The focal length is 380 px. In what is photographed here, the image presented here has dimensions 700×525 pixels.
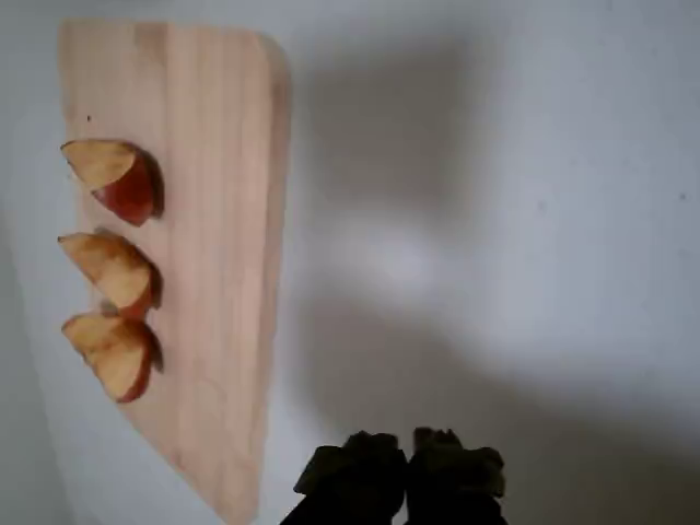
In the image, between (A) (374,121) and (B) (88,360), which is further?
(B) (88,360)

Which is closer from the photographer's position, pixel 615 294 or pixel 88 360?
pixel 615 294

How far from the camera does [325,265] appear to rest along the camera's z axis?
0.329 feet

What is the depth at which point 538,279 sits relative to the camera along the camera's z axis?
7.2cm

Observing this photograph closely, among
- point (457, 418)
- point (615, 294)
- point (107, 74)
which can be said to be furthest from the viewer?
point (107, 74)

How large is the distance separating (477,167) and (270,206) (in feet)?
0.169

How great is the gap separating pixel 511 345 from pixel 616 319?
0.018 meters

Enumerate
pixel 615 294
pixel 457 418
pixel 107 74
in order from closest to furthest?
pixel 615 294 < pixel 457 418 < pixel 107 74

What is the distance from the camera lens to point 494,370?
0.081 meters

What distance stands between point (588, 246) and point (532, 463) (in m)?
0.048

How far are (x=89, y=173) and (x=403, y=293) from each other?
0.096 metres

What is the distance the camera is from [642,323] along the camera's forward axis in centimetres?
6.4

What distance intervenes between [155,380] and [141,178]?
9.1 cm

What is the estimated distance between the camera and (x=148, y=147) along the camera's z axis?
0.123 m

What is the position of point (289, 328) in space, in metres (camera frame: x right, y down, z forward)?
(-0.009, 0.013, 0.115)

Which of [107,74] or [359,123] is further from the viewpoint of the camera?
[107,74]

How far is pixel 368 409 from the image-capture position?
0.106 metres

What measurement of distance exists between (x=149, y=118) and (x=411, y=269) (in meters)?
0.095

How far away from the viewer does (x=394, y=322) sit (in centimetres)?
9.3

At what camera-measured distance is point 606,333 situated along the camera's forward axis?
67 mm

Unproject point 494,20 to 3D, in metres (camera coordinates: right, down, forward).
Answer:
(0.030, -0.045, 0.065)

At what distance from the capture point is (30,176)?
0.203 m

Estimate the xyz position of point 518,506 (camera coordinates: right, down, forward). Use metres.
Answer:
(0.045, 0.050, 0.087)
